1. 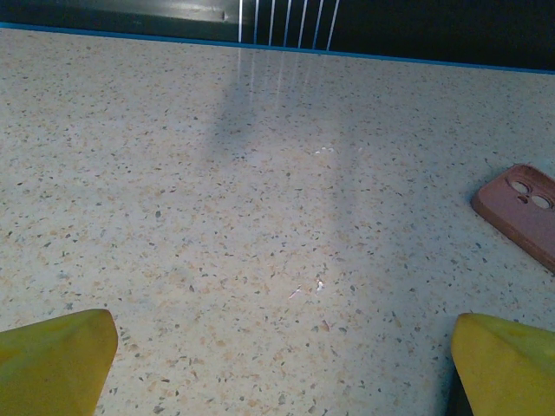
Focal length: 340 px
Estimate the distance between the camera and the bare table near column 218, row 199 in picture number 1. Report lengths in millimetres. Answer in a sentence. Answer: The picture puts the bare table near column 218, row 199 in picture number 1 at a depth of 227 millimetres.
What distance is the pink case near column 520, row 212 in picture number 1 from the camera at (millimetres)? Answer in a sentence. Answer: The estimated depth of the pink case near column 520, row 212 in picture number 1 from the camera is 246 millimetres.
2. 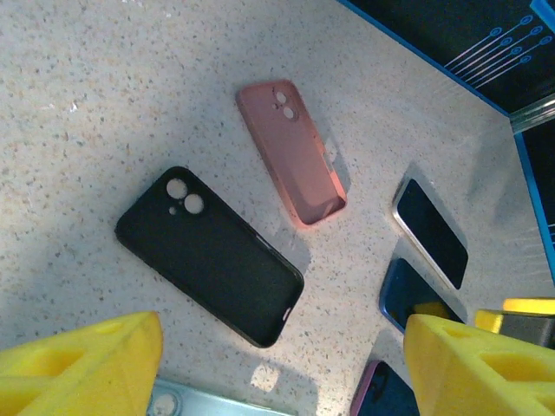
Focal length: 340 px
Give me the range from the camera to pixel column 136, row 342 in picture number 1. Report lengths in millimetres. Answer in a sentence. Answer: Pixel column 136, row 342 in picture number 1 has a depth from the camera of 161 millimetres.
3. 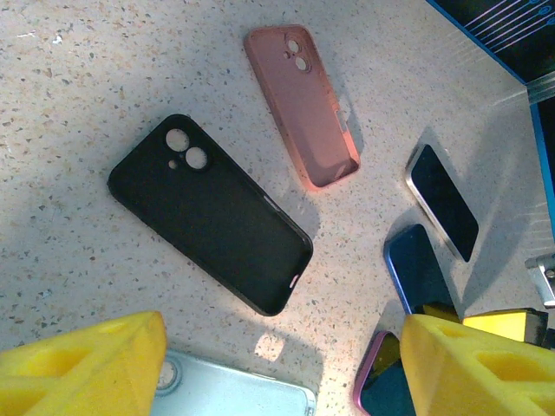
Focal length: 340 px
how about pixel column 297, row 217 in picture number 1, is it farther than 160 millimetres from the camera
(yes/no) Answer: yes
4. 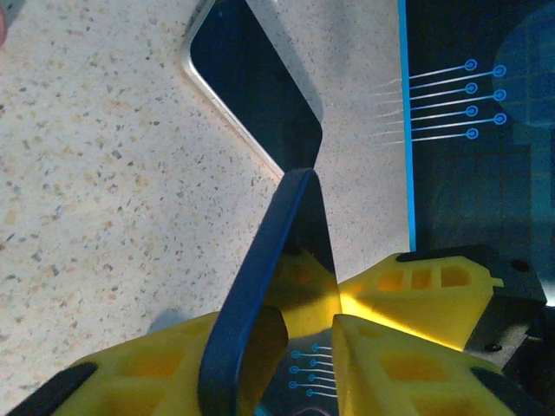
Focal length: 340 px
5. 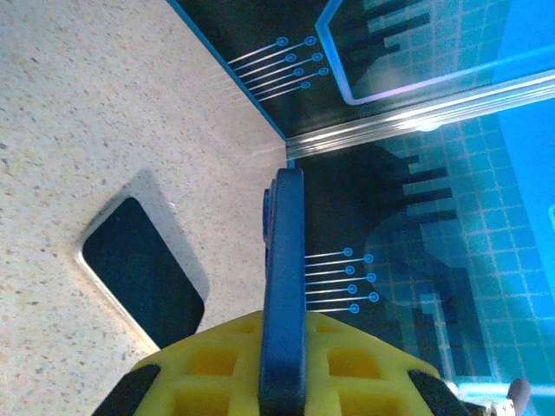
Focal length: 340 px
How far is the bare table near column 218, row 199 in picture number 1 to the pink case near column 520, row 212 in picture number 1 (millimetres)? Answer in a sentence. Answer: The real-world distance between the bare table near column 218, row 199 in picture number 1 and the pink case near column 520, row 212 in picture number 1 is approximately 220 millimetres.
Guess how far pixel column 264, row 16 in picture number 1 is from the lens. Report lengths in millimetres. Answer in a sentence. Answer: The estimated depth of pixel column 264, row 16 in picture number 1 from the camera is 397 millimetres.
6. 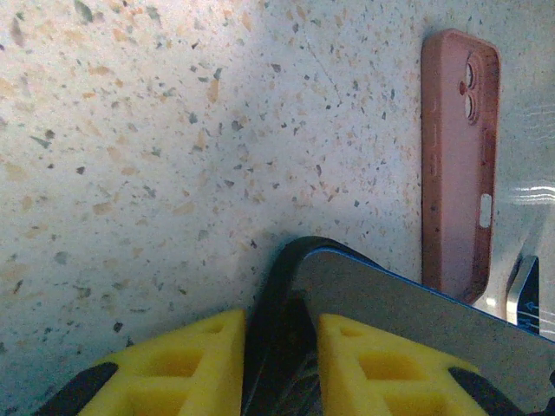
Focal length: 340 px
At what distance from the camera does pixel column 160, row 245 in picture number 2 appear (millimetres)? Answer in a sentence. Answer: Relative to the camera, pixel column 160, row 245 in picture number 2 sits at a depth of 243 millimetres.
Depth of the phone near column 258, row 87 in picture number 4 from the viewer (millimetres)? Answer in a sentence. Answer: The distance from the camera to the phone near column 258, row 87 in picture number 4 comes out to 225 millimetres.
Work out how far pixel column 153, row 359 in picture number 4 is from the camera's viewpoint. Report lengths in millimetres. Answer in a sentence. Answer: Pixel column 153, row 359 in picture number 4 appears at a camera distance of 69 millimetres.
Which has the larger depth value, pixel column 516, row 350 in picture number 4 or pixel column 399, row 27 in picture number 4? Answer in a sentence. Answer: Depth comparison of pixel column 516, row 350 in picture number 4 and pixel column 399, row 27 in picture number 4: the farther is pixel column 399, row 27 in picture number 4.
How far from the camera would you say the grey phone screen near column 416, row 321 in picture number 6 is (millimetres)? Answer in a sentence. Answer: The distance from the camera to the grey phone screen near column 416, row 321 in picture number 6 comes out to 137 millimetres.
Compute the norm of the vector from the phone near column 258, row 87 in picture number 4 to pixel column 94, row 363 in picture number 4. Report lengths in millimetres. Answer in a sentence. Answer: From the phone near column 258, row 87 in picture number 4 to pixel column 94, row 363 in picture number 4 it is 197 millimetres.
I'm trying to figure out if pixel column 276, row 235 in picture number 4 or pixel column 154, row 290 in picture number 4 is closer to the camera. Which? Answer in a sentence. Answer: Between pixel column 276, row 235 in picture number 4 and pixel column 154, row 290 in picture number 4, the lens is nearest to pixel column 276, row 235 in picture number 4.
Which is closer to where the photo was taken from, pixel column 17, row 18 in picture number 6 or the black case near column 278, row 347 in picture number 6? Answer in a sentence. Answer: In the comparison between pixel column 17, row 18 in picture number 6 and the black case near column 278, row 347 in picture number 6, the closer to the camera is pixel column 17, row 18 in picture number 6.
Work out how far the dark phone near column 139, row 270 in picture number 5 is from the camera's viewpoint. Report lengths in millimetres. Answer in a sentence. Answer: The camera is separated from the dark phone near column 139, row 270 in picture number 5 by 269 millimetres.
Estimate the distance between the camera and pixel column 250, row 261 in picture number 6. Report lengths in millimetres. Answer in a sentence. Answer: Pixel column 250, row 261 in picture number 6 sits 99 millimetres from the camera.
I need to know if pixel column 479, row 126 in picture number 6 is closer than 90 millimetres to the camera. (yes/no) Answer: no
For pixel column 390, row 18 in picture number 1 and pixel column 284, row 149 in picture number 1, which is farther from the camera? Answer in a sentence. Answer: Of pixel column 390, row 18 in picture number 1 and pixel column 284, row 149 in picture number 1, the one with the larger depth is pixel column 390, row 18 in picture number 1.
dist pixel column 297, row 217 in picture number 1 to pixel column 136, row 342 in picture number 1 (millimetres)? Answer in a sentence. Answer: A string stretched from pixel column 297, row 217 in picture number 1 to pixel column 136, row 342 in picture number 1 would measure 117 millimetres.
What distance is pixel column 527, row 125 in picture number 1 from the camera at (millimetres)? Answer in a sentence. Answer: Pixel column 527, row 125 in picture number 1 lies at roughly 339 millimetres from the camera.
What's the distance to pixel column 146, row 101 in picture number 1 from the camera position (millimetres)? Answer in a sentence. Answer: From the lens, pixel column 146, row 101 in picture number 1 is about 294 millimetres away.
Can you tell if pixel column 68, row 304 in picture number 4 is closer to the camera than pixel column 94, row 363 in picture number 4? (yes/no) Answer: no
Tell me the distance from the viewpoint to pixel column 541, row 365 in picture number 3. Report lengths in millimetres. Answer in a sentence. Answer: The distance from the camera to pixel column 541, row 365 in picture number 3 is 64 millimetres.
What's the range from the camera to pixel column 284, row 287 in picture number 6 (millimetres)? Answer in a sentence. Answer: Pixel column 284, row 287 in picture number 6 is at a depth of 101 millimetres.
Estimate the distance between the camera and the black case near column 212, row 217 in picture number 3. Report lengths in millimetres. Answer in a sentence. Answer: Looking through the camera, the black case near column 212, row 217 in picture number 3 is about 237 millimetres away.
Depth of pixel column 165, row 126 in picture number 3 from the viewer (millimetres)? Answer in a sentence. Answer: Along the camera's viewing axis, pixel column 165, row 126 in picture number 3 is 223 millimetres out.
